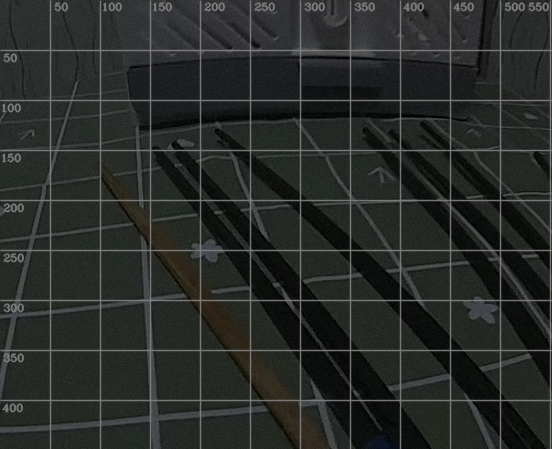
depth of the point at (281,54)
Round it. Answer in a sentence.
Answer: Its depth is about 12 in.
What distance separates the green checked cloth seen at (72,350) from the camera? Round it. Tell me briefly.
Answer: 6 in or so.
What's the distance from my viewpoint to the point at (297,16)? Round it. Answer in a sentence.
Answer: It's about 11 in away.
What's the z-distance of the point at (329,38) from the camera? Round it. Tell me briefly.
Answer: Roughly 12 in.
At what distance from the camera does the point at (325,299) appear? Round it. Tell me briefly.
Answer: 7 in, roughly.
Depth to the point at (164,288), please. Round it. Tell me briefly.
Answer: 7 in.
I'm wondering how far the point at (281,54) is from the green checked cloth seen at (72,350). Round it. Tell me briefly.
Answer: Just about 9 in.
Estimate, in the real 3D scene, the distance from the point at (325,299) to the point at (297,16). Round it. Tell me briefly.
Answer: Roughly 8 in.
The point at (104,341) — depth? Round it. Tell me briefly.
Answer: 6 in.
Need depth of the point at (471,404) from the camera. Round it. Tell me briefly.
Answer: Depth: 6 in.
